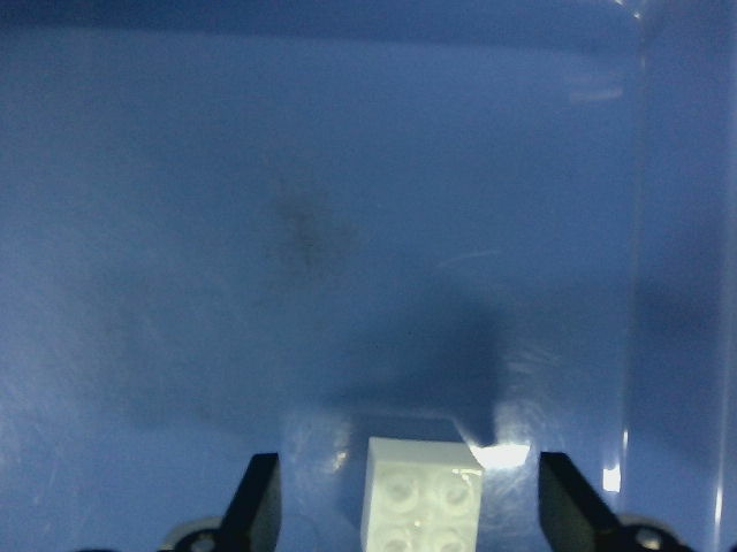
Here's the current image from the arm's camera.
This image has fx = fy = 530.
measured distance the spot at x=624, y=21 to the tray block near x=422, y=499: 15.7 cm
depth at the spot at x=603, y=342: 17.4 cm
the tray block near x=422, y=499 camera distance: 15.2 cm
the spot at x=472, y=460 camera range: 15.8 cm
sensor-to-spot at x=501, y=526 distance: 17.5 cm
